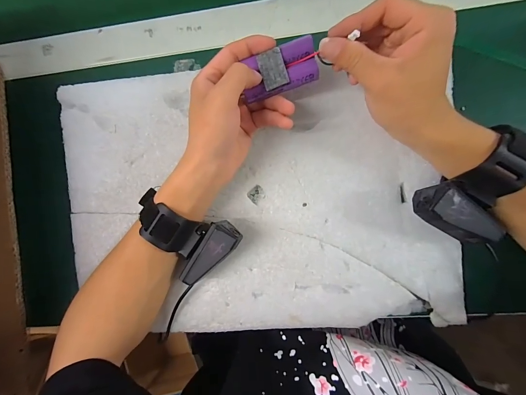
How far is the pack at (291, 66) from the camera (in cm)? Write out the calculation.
Edges: (240, 99), (331, 63)
True size ≈ 8.5 cm
Size in pixels = √((331 - 240)² + (99 - 63)²) = 98 px
Focal length ≈ 270 px
Distance from the camera = focal length × true size / size in pixels = 270 × 8.5 / 98 = 23.4 cm
